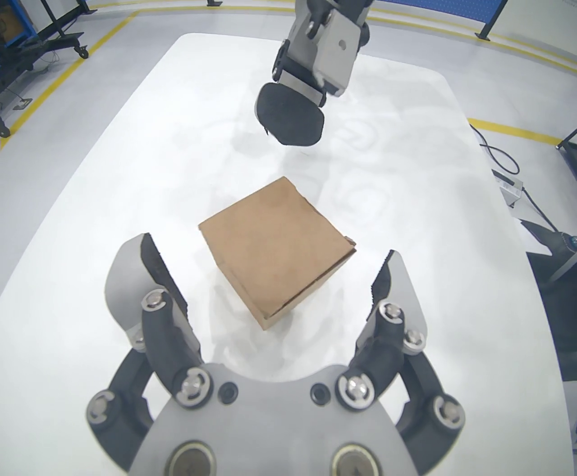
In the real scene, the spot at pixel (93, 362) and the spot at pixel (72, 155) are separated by 1463mm, point to point.
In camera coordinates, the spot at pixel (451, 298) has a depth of 218mm.
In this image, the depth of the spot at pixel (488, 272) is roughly 234mm.
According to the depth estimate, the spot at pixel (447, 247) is 246mm from the camera.
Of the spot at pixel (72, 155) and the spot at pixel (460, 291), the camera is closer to the spot at pixel (460, 291).
